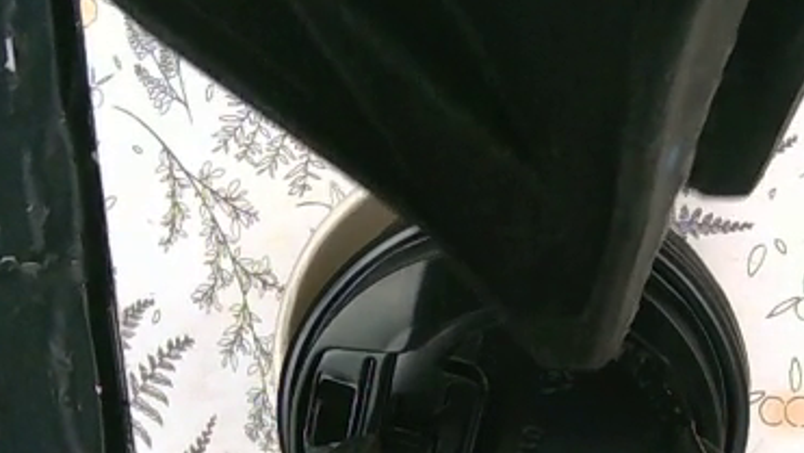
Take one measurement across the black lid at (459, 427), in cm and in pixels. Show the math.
Physical size ≈ 8.8 cm
Opposite edges: (280, 423), (743, 435)
Size in pixels = √((743 - 280)² + (435 - 423)²) = 463 px
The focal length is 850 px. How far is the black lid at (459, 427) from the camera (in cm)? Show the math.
Distance = focal length × physical size / size in pixels = 850 × 8.8 / 463 = 16.2 cm
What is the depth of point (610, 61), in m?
0.070
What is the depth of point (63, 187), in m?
0.302
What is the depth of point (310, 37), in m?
0.086
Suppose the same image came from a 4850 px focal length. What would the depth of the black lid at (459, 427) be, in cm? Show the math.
Distance = focal length × physical size / size in pixels = 4850 × 8.8 / 463 = 92.2 cm
